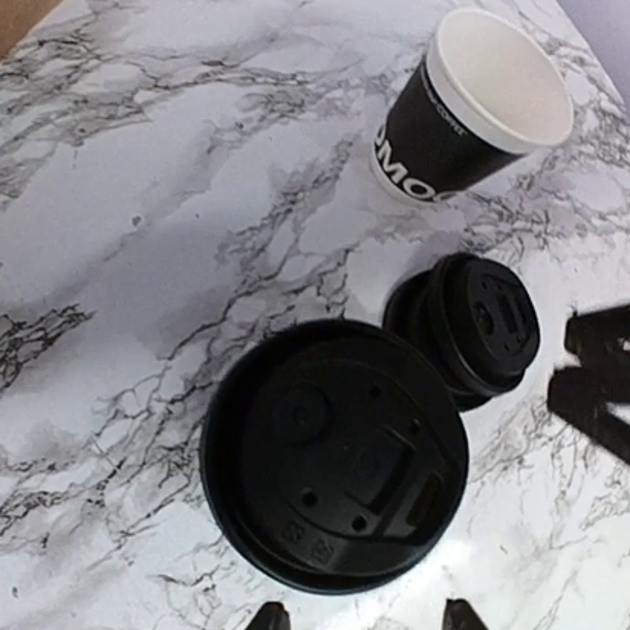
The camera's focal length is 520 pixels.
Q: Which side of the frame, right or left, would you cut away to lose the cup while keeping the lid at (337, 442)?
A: right
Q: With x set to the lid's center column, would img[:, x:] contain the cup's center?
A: yes
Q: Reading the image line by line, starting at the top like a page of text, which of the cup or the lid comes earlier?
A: the cup
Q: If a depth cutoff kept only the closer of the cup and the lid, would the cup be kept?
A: no
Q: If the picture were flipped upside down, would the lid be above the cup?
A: yes
